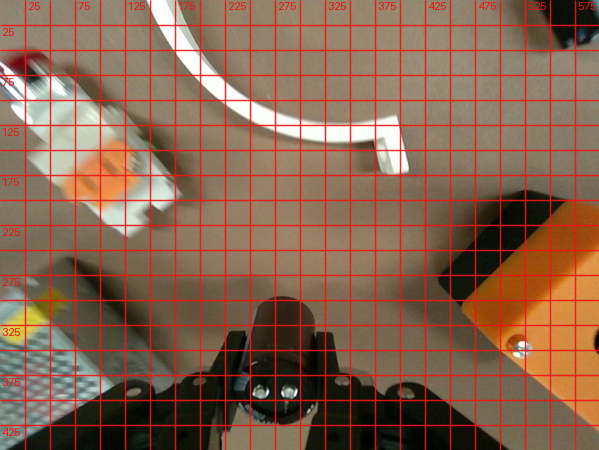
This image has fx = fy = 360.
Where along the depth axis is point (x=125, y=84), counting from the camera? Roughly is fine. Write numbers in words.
seventeen centimetres
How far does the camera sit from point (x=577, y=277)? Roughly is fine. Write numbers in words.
fourteen centimetres
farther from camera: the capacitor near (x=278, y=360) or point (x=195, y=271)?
point (x=195, y=271)
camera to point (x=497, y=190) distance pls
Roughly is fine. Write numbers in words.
nineteen centimetres
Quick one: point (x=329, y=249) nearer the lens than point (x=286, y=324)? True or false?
false
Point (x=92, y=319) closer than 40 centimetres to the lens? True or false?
true
